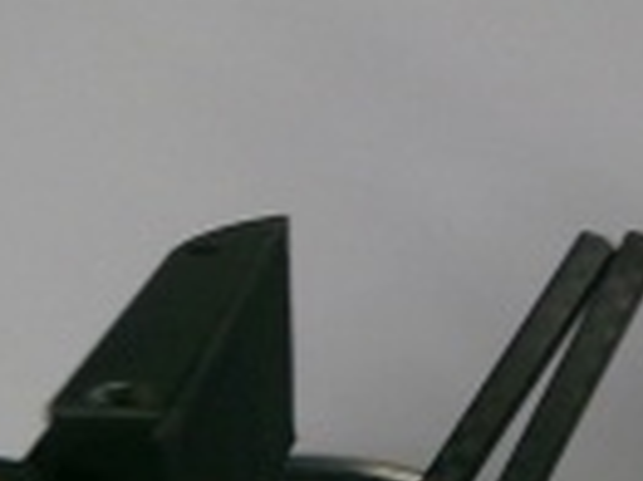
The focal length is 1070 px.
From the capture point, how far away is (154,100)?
0.266 m

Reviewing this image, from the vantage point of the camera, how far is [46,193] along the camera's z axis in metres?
0.259

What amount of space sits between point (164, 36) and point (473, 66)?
8.0cm

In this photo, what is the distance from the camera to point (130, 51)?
27.5cm

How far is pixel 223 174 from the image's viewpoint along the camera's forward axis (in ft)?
0.819

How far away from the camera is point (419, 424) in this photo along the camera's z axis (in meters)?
0.209

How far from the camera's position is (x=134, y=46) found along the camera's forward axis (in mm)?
276

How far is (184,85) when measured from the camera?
266 mm

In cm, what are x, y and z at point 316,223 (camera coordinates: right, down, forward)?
(0.0, -0.4, 23.7)

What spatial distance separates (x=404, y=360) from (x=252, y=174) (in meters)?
0.060

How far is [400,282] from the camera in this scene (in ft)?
0.740

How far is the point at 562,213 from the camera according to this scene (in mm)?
224

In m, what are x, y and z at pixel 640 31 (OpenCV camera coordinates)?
(0.075, -0.049, 0.243)

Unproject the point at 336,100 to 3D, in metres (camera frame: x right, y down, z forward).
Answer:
(0.004, -0.033, 0.253)
